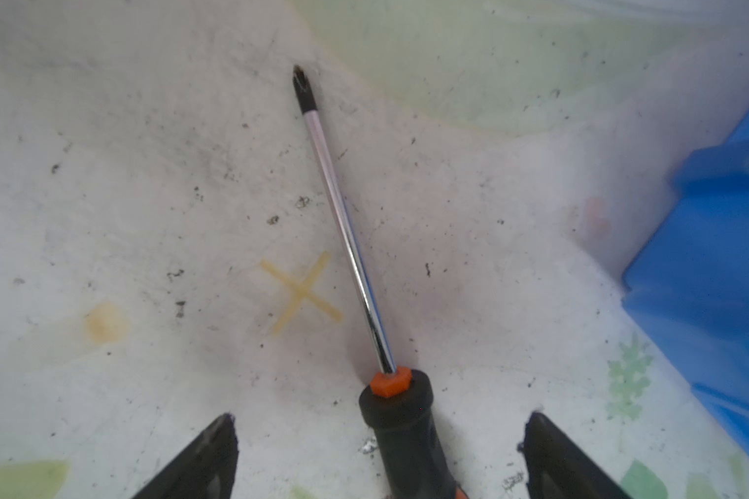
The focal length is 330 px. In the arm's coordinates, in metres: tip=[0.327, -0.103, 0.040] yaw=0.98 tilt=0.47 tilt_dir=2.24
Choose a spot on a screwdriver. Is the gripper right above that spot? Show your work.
Screwdriver: at (413, 468)
Spot straight below the gripper: (373, 406)
Gap right in the image ~ 0.013 m
Gap up in the image ~ -0.020 m
Image right, in the arm's axes = (cos(yaw), sin(yaw)) = (cos(0.98), sin(0.98)) = (0.557, 0.830)
Image up, in the arm's axes = (-sin(yaw), cos(yaw)) = (-0.830, 0.557)
Move = gap right * image right + gap up * image up = 0.013 * (0.557, 0.830) + (-0.020) * (-0.830, 0.557) = (0.024, 0.000) m
Goal = tip + move = (0.327, -0.103) + (0.024, 0.000) = (0.351, -0.103) m
Distance to move = sqrt(0.024**2 + 0.000**2) = 0.024 m
Lined up (within 0.02 m)? 0.024 >= 0.02, so no
